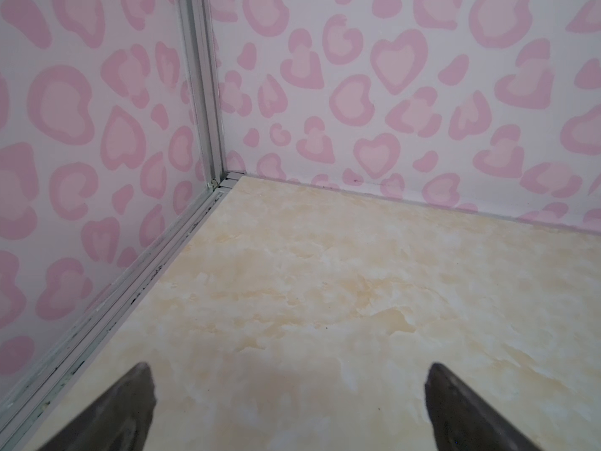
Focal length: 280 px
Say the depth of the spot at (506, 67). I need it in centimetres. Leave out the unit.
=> 37.7
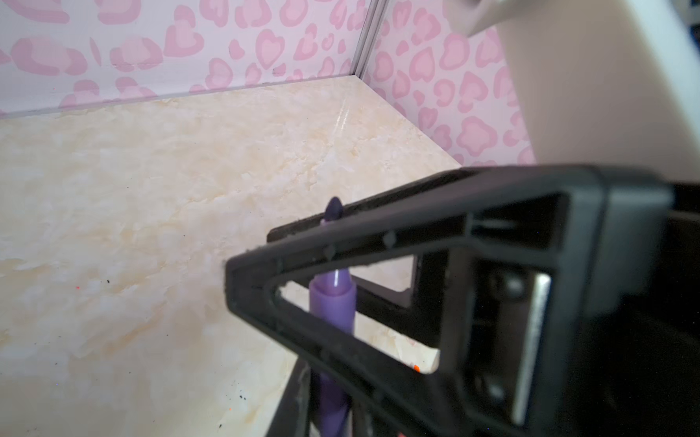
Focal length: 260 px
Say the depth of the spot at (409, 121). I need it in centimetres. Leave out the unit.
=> 69.5
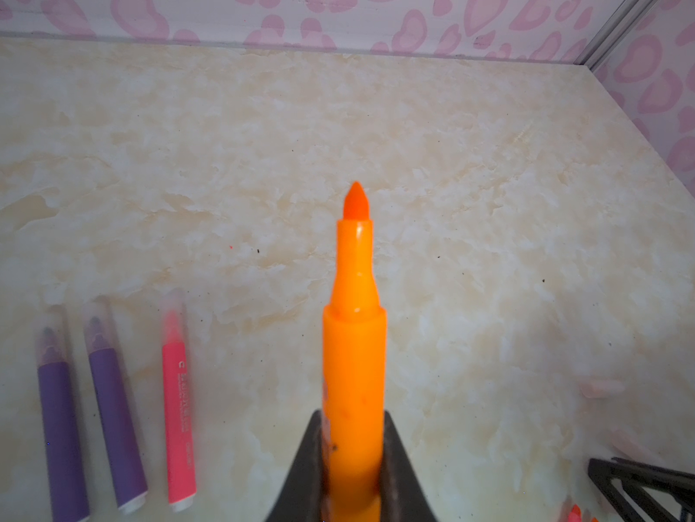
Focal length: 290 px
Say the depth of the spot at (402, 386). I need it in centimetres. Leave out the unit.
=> 24.8
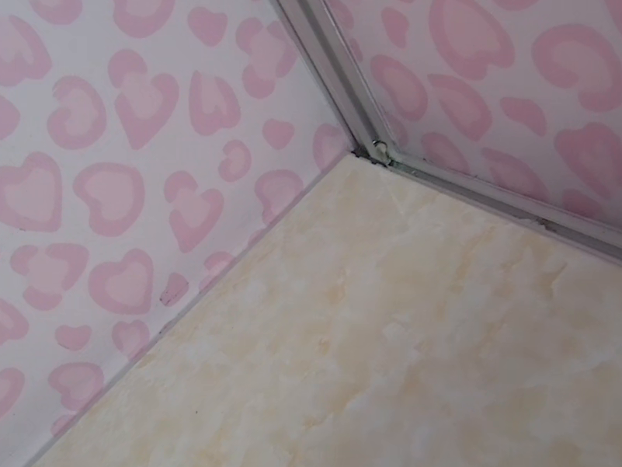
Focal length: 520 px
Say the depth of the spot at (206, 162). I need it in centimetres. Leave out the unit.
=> 54.0
